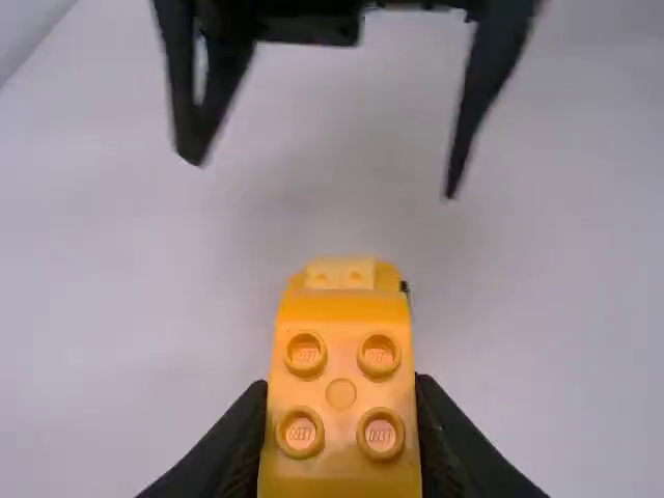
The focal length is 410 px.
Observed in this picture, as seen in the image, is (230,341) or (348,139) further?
(348,139)

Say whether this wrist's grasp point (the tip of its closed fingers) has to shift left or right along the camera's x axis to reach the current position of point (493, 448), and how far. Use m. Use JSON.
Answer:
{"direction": "right", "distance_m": 0.023}

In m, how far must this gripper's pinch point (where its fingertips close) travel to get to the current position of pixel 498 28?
0.112

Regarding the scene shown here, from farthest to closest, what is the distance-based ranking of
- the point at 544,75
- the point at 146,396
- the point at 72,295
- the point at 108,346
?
the point at 544,75 → the point at 72,295 → the point at 108,346 → the point at 146,396

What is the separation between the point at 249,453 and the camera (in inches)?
2.80

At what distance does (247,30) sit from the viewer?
6.66 inches

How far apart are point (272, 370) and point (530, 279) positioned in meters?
0.173

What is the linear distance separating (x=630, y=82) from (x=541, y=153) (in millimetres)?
100

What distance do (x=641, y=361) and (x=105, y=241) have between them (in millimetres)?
322

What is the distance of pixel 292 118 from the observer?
0.324m

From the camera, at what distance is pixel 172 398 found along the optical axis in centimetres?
20.8

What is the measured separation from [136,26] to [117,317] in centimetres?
39.6

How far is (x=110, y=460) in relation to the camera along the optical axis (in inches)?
7.69

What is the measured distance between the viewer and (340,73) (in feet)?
1.143

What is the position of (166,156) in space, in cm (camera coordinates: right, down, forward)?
(-14.0, -7.8, 32.3)

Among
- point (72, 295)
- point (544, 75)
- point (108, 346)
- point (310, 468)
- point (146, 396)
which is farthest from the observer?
point (544, 75)

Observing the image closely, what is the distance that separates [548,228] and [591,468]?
123 millimetres

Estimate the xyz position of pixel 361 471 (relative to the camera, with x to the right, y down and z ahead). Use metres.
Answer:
(0.004, 0.042, 0.077)

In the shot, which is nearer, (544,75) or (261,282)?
(261,282)

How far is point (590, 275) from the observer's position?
211 mm

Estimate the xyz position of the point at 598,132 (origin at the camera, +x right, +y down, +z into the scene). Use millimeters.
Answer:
(171, -80, 267)

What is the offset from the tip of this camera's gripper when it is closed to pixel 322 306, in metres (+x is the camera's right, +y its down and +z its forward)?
(-0.005, -0.022, 0.002)

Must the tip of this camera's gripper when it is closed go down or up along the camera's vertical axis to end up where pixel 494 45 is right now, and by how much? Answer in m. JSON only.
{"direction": "up", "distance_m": 0.095}

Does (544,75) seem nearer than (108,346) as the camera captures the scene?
No

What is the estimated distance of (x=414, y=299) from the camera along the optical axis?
0.219 metres

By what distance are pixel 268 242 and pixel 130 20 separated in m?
0.412

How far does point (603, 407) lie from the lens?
176 mm
